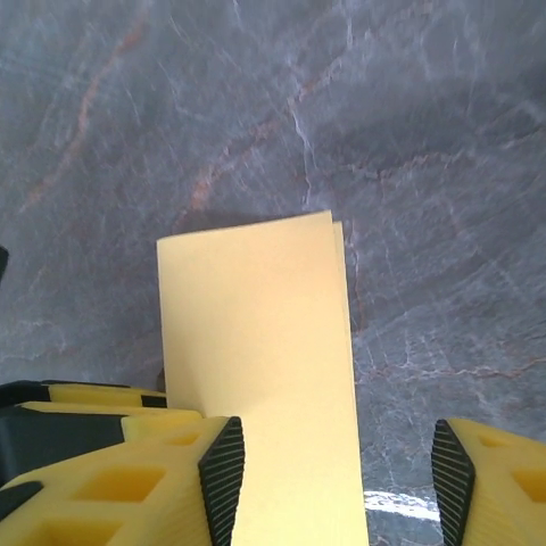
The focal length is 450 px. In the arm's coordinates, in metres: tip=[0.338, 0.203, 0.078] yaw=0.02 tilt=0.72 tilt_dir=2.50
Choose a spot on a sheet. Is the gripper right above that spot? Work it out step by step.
Sheet: at (258, 342)
Where the gripper would land: (447, 371)
Offset right in the image ≈ -0.076 m
Offset up in the image ≈ 0.002 m
Image right, in the arm's axes = (cos(yaw), sin(yaw)) = (cos(0.02), sin(0.02)) = (1.000, 0.020)
Image up, in the arm's axes = (-sin(yaw), cos(yaw)) = (-0.020, 1.000)
Move = offset right * image right + offset up * image up = -0.076 * (1.000, 0.020) + 0.002 * (-0.020, 1.000) = (-0.076, 0.000) m
New position = tip + move = (0.338, 0.203) + (-0.076, 0.000) = (0.262, 0.203) m
Distance to move = sqrt((-0.076)^2 + 0.000^2) = 0.076 m
Lined up (within 0.02 m)? 0.076 >= 0.02, so no
